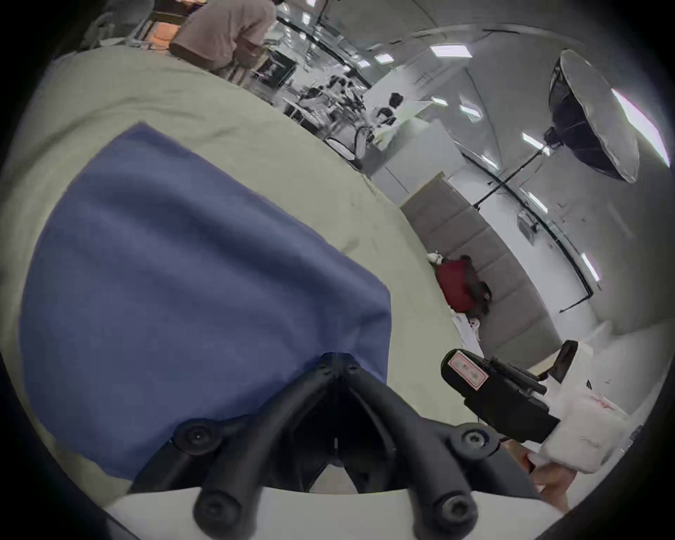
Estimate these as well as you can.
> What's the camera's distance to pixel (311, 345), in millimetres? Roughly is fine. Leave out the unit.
133
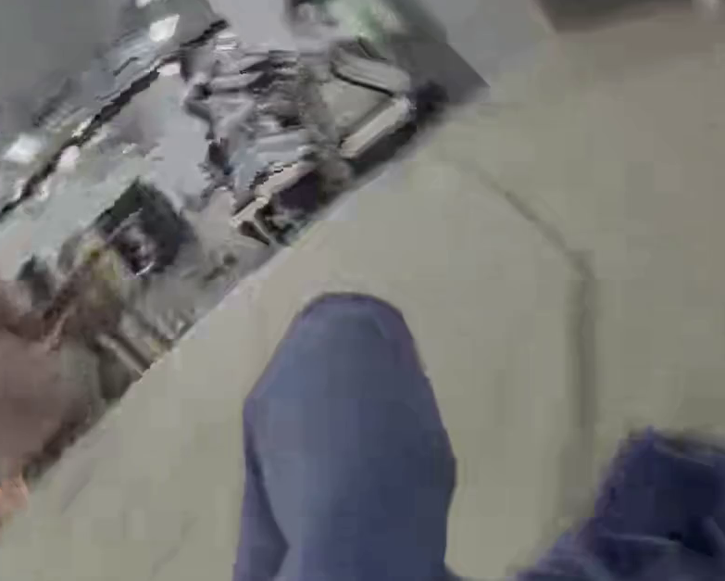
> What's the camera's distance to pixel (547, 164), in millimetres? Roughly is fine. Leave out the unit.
492
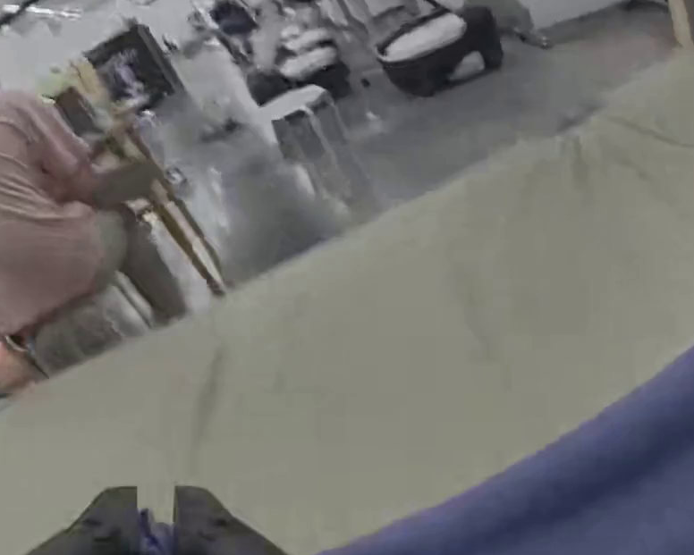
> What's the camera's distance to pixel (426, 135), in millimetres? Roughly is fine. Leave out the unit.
2425
